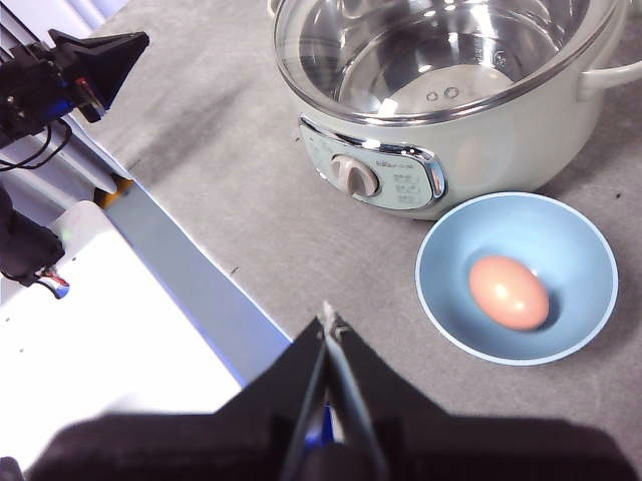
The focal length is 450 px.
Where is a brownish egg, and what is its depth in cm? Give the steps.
Pixel: (509, 291)
Edge pixels: (487, 315), (530, 271)
Apparent span = sqrt((530 - 487)^2 + (315 - 271)^2) = 62 px
Actual span ≈ 4.1 cm
Distance from the camera = focal length * actual span / apparent span = 450 * 4.1 / 62 = 29.8 cm
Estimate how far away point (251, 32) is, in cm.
61.3
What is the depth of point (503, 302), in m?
0.305
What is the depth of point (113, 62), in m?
0.424
